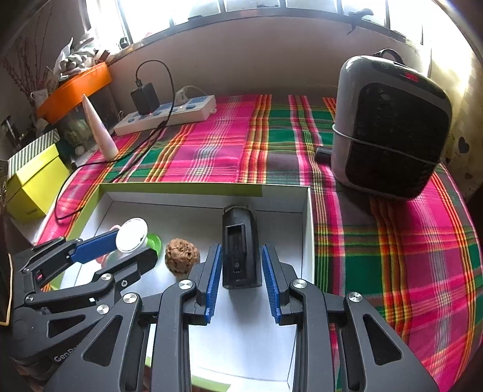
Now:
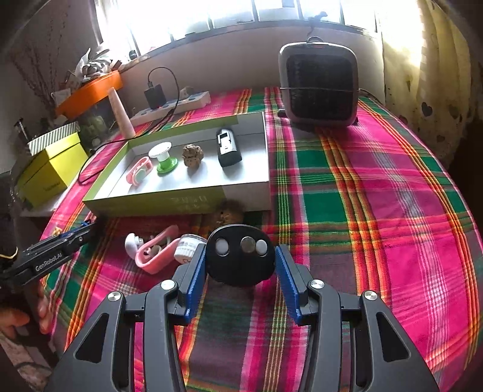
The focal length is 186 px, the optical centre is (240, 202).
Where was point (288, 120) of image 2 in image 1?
[333, 177]
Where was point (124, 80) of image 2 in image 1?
[113, 74]
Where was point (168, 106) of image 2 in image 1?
[160, 114]
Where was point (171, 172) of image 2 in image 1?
[154, 266]
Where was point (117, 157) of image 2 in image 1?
[84, 214]
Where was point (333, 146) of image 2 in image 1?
[391, 246]
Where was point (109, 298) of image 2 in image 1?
on the gripper
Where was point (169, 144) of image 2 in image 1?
[146, 227]
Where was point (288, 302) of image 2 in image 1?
on the gripper
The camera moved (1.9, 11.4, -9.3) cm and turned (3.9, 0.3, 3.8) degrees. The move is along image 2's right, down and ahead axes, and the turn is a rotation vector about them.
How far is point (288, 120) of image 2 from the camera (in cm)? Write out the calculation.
In image 1: (333, 177)
Lens distortion: too large to triangulate
Depth ≈ 28.5 cm
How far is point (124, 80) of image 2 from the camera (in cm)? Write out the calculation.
In image 1: (113, 74)
Lens distortion: too large to triangulate
Depth ≈ 48.3 cm
